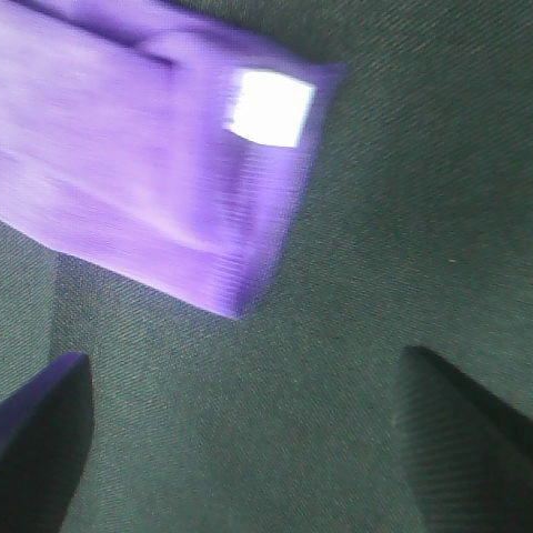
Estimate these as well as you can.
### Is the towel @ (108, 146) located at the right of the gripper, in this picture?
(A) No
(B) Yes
A

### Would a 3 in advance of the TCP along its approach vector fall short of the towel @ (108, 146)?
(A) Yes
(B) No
A

